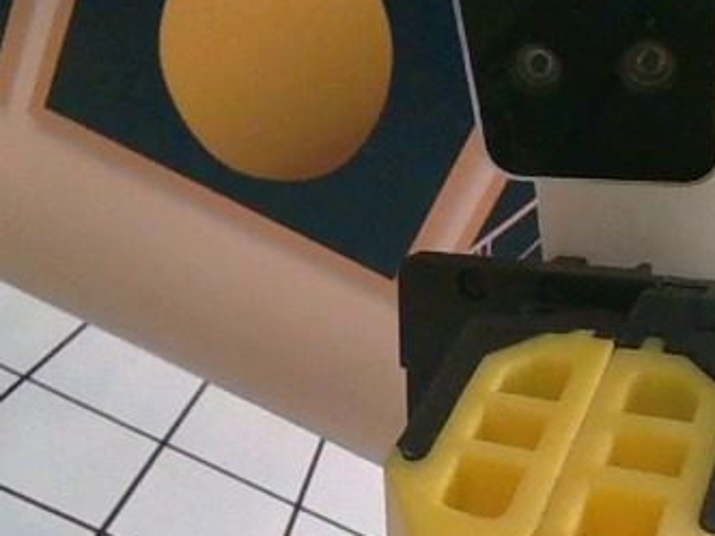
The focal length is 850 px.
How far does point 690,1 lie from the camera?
126 mm

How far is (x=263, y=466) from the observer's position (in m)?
0.601

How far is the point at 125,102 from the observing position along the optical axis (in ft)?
2.282

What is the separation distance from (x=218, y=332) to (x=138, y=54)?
231mm

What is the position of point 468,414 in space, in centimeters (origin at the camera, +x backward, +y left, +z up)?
(-12.5, -1.7, -2.2)

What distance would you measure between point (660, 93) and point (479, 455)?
0.065 m

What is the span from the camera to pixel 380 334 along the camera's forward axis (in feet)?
2.380

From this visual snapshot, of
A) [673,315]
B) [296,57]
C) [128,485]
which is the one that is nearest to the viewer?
[673,315]

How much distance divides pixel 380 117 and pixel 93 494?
0.343m

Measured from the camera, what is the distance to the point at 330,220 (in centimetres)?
70.1

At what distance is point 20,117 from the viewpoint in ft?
2.338

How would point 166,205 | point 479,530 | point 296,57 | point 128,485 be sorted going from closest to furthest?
1. point 479,530
2. point 128,485
3. point 296,57
4. point 166,205

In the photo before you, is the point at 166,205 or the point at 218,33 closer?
the point at 218,33

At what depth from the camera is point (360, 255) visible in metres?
0.706

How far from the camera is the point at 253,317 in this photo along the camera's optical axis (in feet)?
2.419

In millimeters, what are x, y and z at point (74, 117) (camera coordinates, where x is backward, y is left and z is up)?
(-706, 221, 117)

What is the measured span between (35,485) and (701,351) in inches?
17.85

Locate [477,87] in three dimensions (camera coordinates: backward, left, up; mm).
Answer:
(-148, -21, 30)

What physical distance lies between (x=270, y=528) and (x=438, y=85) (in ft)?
1.130

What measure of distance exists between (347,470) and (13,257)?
1.132 ft

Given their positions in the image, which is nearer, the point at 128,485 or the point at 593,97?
the point at 593,97

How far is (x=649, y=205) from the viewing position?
15.7 centimetres
